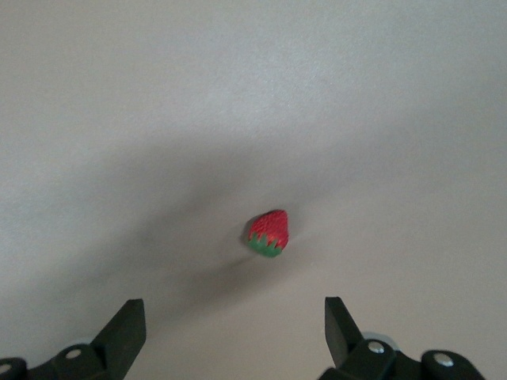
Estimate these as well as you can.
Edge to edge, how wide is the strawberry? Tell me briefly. In reality, the strawberry is 0.031 m wide.
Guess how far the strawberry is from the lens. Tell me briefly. The distance between the lens and the strawberry is 0.236 m.
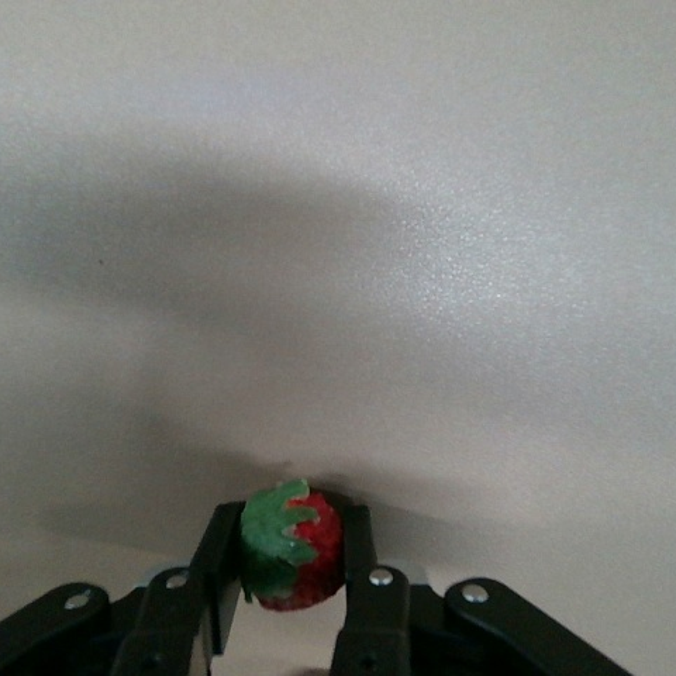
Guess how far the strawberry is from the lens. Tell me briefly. The distance between the lens and the strawberry is 0.135 m.
